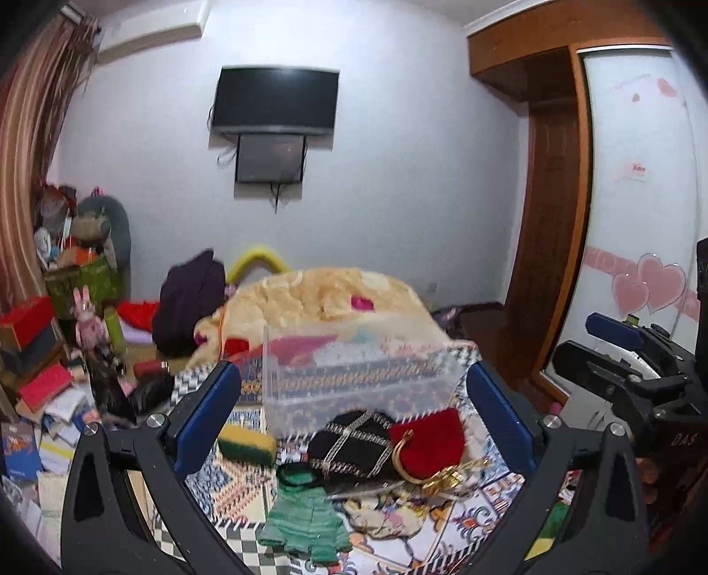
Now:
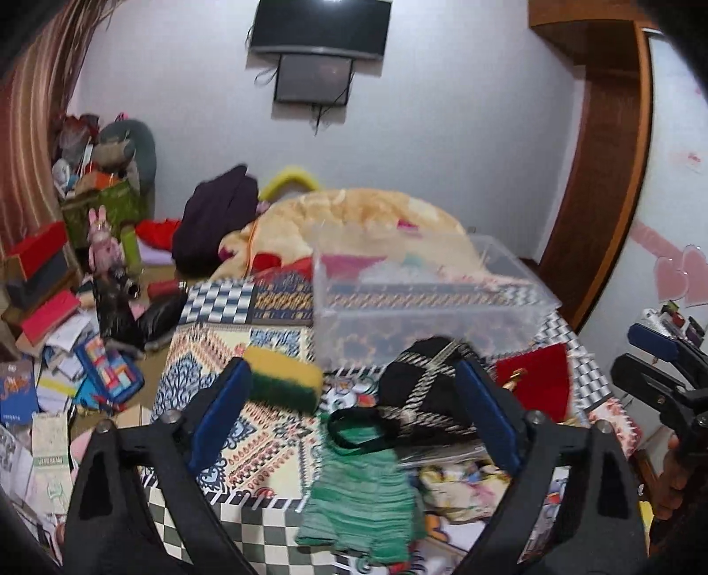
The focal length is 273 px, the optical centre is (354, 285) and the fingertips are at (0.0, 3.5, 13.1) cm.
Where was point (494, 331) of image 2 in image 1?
[419, 396]
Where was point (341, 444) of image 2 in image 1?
[287, 484]
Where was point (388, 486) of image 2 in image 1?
[319, 511]
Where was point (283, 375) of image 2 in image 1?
[247, 442]
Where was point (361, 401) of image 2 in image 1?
[304, 458]
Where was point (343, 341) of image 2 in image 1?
[292, 416]
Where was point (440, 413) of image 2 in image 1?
[347, 463]
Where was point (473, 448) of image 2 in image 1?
[382, 486]
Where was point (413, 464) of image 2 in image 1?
[337, 497]
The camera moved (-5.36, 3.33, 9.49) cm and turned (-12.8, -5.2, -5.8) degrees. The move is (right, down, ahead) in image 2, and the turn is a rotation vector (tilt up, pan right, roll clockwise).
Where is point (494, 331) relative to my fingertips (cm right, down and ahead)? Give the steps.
In image 1: (419, 396)
Lens distortion: too large to triangulate
Depth: about 23.8 cm
Right of the camera: about 13.6 cm
Down from the camera: about 4.5 cm
Offset = (right, down, depth) - fingertips = (13.6, 4.5, 23.8) - (0.0, 3.5, 13.1) = (13.6, 1.0, 10.7) cm
Is that point where the fingertips would close? no
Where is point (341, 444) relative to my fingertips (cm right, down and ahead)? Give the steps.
In image 1: (287, 484)
Lens distortion: too large to triangulate
Depth: about 15.6 cm
Right of the camera: about -0.9 cm
Down from the camera: about 10.4 cm
Offset = (right, down, depth) - fingertips = (-0.9, 10.4, 15.6) - (0.0, 3.5, 13.1) = (-0.9, 6.9, 2.5) cm
Is that point where the fingertips would close? no
